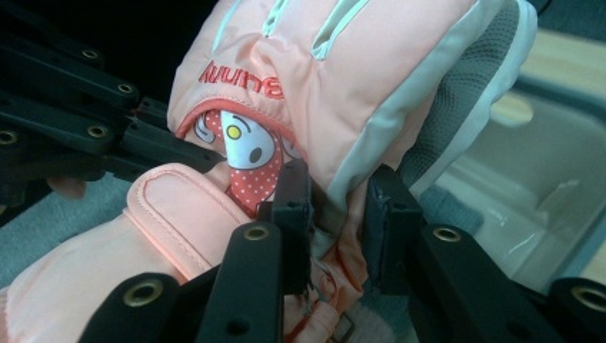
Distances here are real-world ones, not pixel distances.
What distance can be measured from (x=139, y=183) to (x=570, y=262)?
166mm

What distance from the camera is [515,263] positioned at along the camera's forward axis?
20.2cm

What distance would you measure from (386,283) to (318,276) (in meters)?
0.03

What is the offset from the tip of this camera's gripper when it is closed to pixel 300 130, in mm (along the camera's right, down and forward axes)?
(-9, -20, -12)

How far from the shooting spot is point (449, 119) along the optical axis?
11.0 centimetres

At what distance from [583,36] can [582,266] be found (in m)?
1.39

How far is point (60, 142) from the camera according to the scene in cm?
9.7

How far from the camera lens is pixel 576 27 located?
111.0 centimetres

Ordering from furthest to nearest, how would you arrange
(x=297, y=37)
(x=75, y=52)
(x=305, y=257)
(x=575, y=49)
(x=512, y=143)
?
(x=575, y=49) > (x=512, y=143) > (x=75, y=52) > (x=297, y=37) > (x=305, y=257)

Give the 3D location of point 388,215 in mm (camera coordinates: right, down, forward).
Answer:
(21, 11, 76)

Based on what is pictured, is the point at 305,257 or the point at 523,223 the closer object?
the point at 305,257

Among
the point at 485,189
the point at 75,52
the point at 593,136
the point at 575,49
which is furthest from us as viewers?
the point at 575,49

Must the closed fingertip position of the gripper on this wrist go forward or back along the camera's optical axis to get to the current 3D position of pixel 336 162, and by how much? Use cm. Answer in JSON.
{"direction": "back", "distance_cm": 2.3}

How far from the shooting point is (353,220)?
0.10 meters

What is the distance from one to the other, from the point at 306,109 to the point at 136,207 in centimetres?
5.9

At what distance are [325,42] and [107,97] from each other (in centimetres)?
8.9

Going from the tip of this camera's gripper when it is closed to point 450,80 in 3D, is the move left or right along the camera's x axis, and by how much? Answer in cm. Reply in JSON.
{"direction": "right", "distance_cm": 4.4}

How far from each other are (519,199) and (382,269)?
0.644 ft

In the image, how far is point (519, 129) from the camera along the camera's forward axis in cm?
19.8

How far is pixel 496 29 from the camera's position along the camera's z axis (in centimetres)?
10.1

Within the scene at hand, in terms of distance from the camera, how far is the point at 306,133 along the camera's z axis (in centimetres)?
9.9

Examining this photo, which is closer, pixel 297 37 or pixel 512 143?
pixel 297 37

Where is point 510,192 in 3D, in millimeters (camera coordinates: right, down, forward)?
(153, 16, 227)

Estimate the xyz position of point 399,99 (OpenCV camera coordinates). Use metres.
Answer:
(0.024, -0.018, 0.077)

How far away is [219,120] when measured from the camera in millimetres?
113

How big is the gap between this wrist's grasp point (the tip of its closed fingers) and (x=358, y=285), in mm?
39

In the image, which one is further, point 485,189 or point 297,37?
point 485,189
